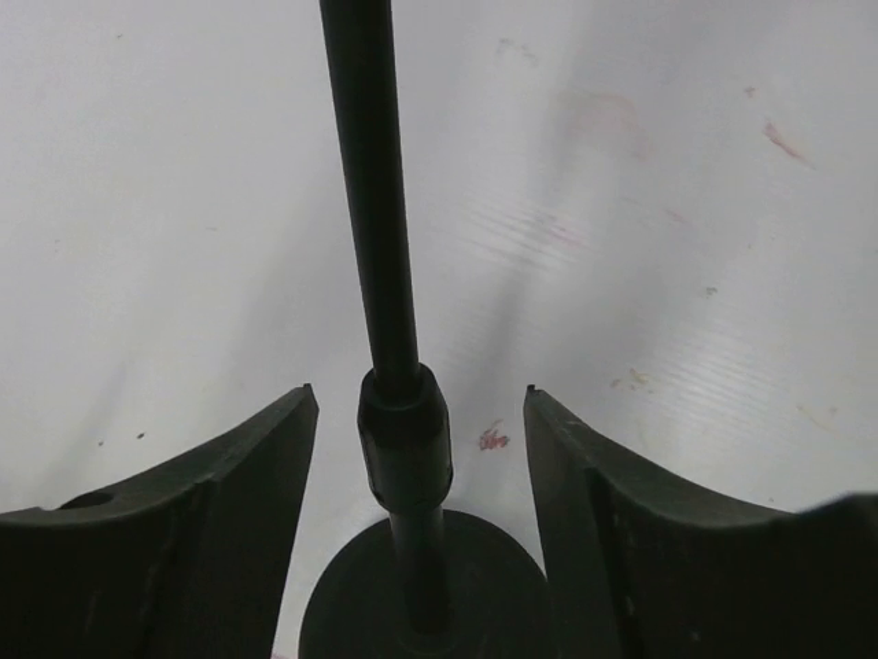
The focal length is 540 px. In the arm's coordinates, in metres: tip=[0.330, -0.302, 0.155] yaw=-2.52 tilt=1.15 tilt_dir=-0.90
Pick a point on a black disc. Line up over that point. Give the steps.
Black disc: pixel (354, 617)
Spot straight below the gripper: (419, 403)
Gap right in the image ≈ -0.044 m
Gap up in the image ≈ -0.079 m
Image right, in the arm's axes = (cos(yaw), sin(yaw)) = (cos(-2.52), sin(-2.52)) = (-0.813, -0.582)
Image up, in the arm's axes = (-sin(yaw), cos(yaw)) = (0.582, -0.813)
Move = gap right × image right + gap up × image up = -0.044 × (-0.813, -0.582) + (-0.079) × (0.582, -0.813) = (-0.010, 0.090) m
Goal = tip + move = (0.330, -0.302) + (-0.010, 0.090) = (0.320, -0.212) m
Length of the move = √((-0.010)² + 0.090²) = 0.091 m
Lined up to begin with (within 0.02 m)? 0.091 ≥ 0.02, so no
